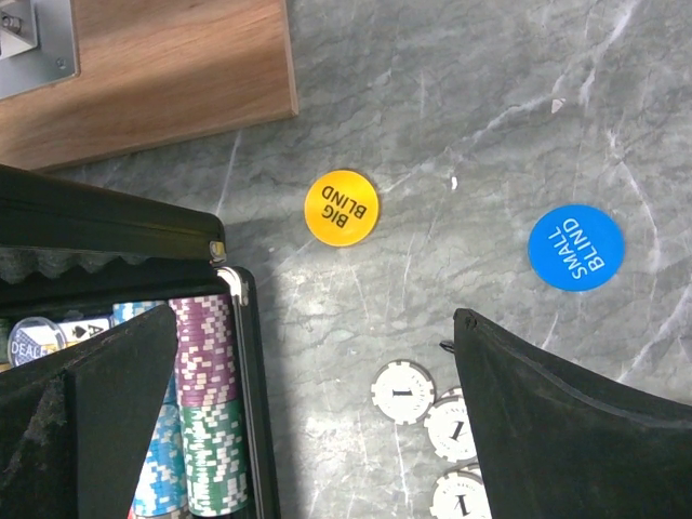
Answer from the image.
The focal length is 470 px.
> Judge whether the yellow disc located at <340, 209> lies more than 60 cm away from the camera. Format: JSON
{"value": false}
> Judge whether the blue disc located at <575, 247> lies more than 16 cm away from the camera. Format: JSON
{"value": true}
> Judge whether the surface at <464, 363> lies more than 30 cm away from the camera. Format: JSON
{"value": false}
> Judge whether the surface at <47, 186> lies more than 29 cm away from the camera. Format: JSON
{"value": false}
> Judge whether the surface at <491, 471> lies more than 20 cm away from the camera. Format: JSON
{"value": false}
